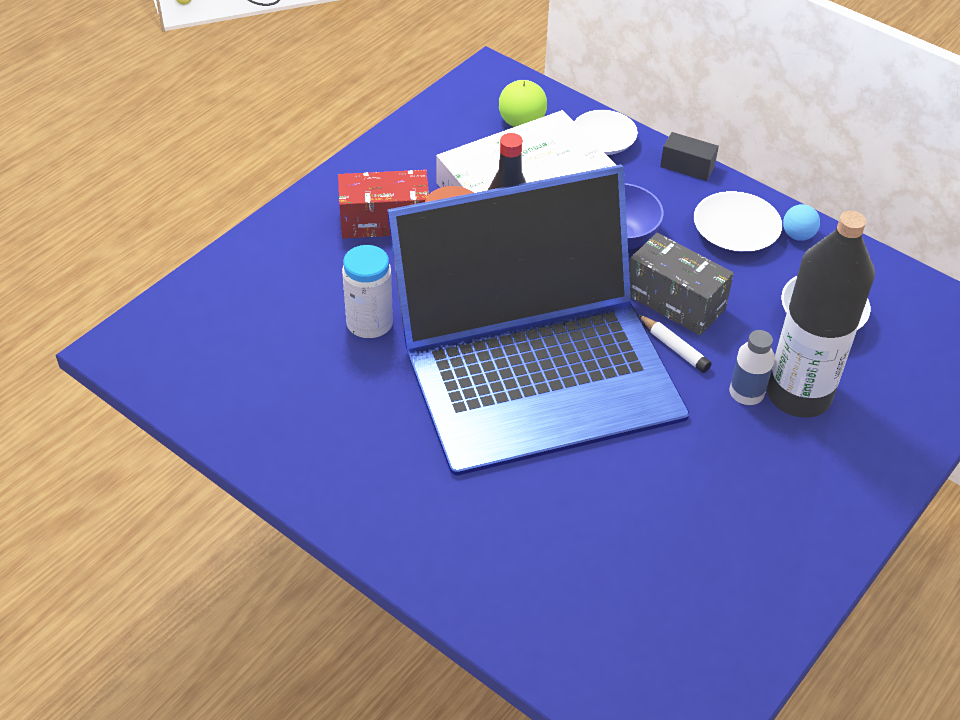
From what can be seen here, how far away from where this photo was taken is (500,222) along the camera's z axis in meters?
1.771

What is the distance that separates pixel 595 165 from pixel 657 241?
7.72 inches

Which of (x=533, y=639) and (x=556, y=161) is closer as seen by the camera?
(x=533, y=639)

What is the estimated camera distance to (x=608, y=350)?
5.947 ft

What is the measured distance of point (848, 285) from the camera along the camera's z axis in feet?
5.187

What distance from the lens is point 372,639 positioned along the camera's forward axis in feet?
7.300

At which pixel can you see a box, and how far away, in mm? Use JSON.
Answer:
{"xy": [689, 156], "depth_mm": 2048}

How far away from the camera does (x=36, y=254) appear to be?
110.69 inches

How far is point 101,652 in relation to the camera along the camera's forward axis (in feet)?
7.215

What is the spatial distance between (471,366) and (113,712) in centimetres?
86.4

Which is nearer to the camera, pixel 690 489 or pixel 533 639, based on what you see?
pixel 533 639

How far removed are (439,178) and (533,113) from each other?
19.4 centimetres

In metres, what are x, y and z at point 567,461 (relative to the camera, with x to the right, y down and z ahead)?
(0.111, 0.129, 1.703)

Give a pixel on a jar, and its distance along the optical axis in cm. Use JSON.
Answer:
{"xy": [367, 291], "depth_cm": 176.0}

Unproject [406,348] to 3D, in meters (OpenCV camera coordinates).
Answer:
(-0.099, -0.016, 1.812)

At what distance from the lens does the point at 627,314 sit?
1859 millimetres

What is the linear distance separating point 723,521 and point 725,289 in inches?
13.93

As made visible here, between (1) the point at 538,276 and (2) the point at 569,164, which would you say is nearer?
(1) the point at 538,276

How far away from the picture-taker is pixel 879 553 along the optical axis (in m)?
1.620
